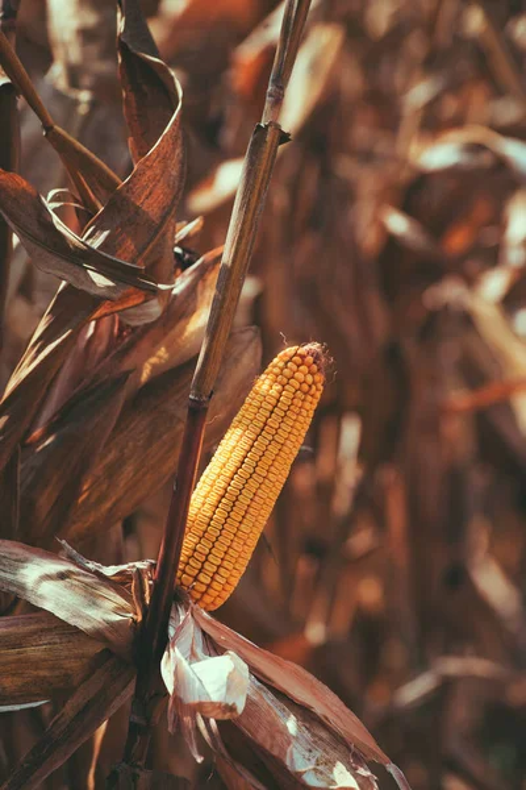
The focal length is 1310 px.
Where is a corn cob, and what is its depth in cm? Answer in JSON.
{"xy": [249, 475], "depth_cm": 82.9}
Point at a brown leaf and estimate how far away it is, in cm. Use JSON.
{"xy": [150, 175], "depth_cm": 88.3}
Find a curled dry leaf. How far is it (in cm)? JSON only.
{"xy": [159, 437], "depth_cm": 94.8}
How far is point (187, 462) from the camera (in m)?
0.792
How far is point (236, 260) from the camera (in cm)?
77.6
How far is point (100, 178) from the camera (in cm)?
92.1
